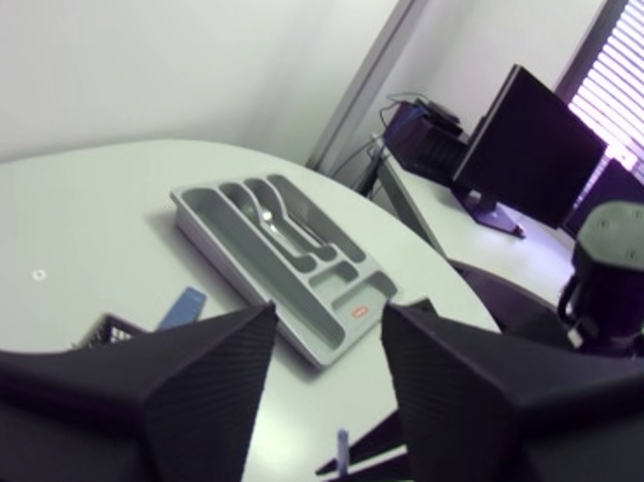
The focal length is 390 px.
Please verify whether the lens is less than 31 cm from the point at column 273, row 416. nope
Tell me the distance from the viewpoint to the point at column 127, row 63. In centimetres, please. A rough figure will do. The camera is 62 cm from the point at column 127, row 63.
The point at column 113, row 212 — depth? In centimetres, please. A rough figure will do. Close to 57 cm.
Give the depth of the point at column 216, row 18 relative to the camera. In centimetres, please. A rough figure will do. It's about 70 cm away.
Taking 90 cm as the threshold, is the point at column 641, row 73 beyond it from the camera? yep
